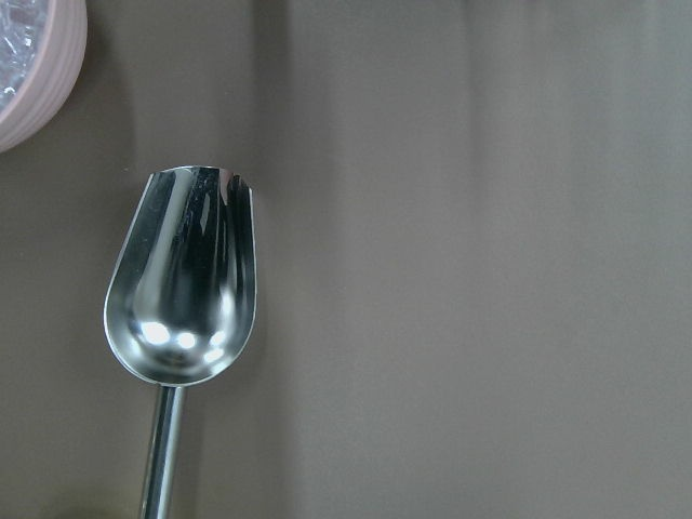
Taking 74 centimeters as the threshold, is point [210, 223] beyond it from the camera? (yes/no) No
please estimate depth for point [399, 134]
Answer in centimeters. 34.9
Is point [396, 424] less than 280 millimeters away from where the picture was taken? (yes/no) No
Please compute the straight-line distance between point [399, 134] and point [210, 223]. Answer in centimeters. 14.4
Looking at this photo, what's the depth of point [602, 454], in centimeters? 36.2
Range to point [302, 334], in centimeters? 36.1
